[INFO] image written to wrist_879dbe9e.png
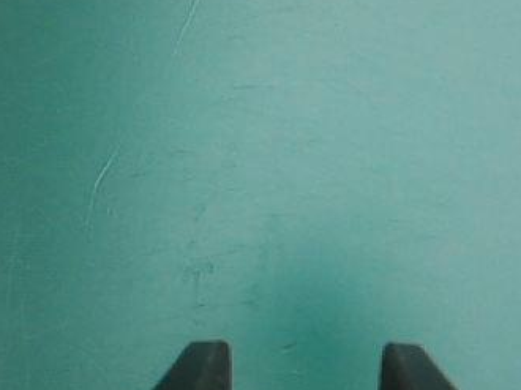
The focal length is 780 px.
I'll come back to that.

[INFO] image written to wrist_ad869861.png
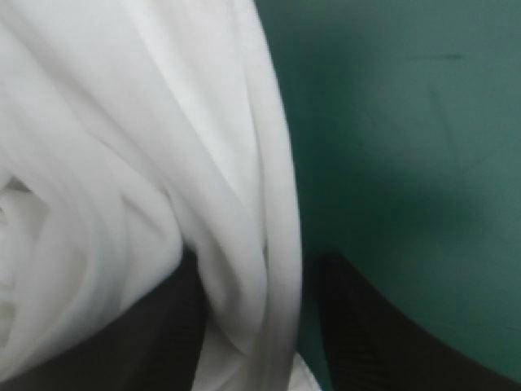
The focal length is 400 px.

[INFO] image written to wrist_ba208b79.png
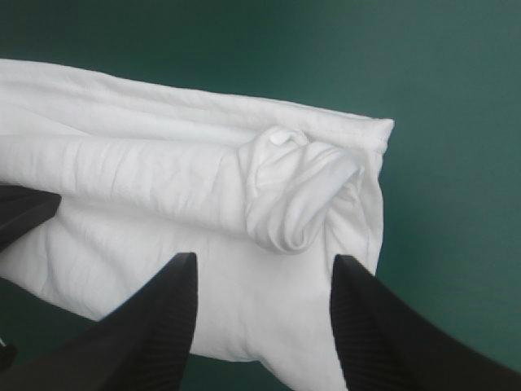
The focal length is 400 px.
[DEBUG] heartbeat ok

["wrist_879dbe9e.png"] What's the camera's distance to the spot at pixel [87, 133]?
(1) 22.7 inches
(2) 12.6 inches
2
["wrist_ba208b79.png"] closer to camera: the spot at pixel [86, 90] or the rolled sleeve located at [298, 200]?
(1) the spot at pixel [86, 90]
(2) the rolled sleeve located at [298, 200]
2
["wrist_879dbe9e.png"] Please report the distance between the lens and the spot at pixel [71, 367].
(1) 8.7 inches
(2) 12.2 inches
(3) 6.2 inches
2
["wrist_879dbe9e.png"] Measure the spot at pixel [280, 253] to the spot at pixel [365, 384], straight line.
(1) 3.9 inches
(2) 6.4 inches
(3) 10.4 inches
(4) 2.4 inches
4
